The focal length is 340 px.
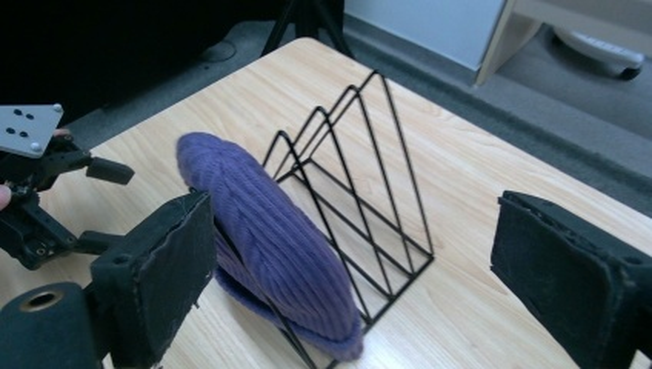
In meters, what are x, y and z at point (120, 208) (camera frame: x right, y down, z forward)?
(-0.241, 0.029, 0.391)

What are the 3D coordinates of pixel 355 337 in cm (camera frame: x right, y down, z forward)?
(2.3, 11.3, 24.6)

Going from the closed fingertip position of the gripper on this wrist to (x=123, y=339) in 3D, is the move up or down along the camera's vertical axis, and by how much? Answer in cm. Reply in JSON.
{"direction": "down", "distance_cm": 2.2}

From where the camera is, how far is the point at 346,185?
1.316ft

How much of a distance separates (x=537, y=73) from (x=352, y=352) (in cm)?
165.3

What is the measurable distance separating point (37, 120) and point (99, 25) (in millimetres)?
1184

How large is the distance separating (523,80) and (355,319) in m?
1.58

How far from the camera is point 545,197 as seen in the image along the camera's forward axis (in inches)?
15.09

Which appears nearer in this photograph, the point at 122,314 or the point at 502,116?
the point at 122,314

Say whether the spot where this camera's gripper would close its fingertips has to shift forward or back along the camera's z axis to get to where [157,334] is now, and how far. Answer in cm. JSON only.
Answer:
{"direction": "back", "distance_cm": 4.7}

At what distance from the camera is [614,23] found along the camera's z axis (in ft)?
3.33

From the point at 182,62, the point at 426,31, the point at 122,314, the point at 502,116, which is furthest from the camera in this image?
the point at 182,62

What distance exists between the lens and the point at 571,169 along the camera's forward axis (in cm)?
116.4

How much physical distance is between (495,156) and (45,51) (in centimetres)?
138.7

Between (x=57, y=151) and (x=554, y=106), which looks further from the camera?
(x=554, y=106)

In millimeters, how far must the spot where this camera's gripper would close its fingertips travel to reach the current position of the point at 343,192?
282

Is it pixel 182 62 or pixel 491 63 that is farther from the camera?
pixel 182 62

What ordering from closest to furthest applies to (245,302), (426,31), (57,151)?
(245,302)
(57,151)
(426,31)

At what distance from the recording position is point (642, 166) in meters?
1.15

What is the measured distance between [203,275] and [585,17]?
1.40 metres

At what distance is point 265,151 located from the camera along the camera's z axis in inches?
17.20

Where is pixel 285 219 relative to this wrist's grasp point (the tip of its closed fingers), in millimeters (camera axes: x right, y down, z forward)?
(-31, 13, 72)

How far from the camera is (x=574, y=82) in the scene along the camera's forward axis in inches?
56.51

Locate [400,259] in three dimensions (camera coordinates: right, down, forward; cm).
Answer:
(7.7, 7.6, 34.1)

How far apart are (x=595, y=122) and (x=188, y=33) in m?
1.72

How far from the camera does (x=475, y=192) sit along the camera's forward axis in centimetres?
39.0

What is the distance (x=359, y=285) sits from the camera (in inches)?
12.85
